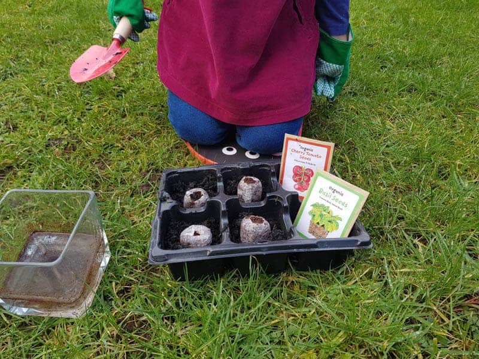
### Which is closer to where the photo was taken from, the green gardening glove located at [332, 64] or the seed packet located at [329, 207]?
seed packet

### Measured side to side, is the seed packet located at [329, 207] larger than 0.09 m?
no

### Looking at this photo, what's the depth of the pink trowel located at [102, 55]? (Unit: metres) Round it. Number only.
0.71

